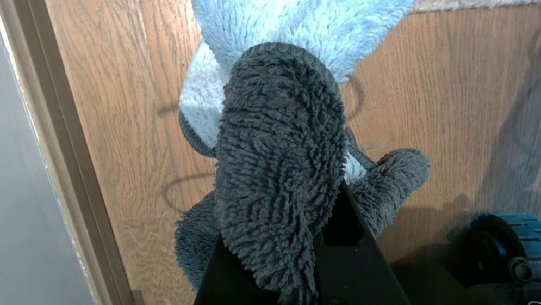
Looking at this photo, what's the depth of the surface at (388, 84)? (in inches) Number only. 18.7
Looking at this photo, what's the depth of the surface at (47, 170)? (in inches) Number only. 16.9
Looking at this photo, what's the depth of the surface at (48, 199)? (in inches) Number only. 16.9
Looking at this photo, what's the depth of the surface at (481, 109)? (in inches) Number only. 19.3
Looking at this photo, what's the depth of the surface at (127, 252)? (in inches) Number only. 22.6
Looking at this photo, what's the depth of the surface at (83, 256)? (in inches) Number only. 19.3
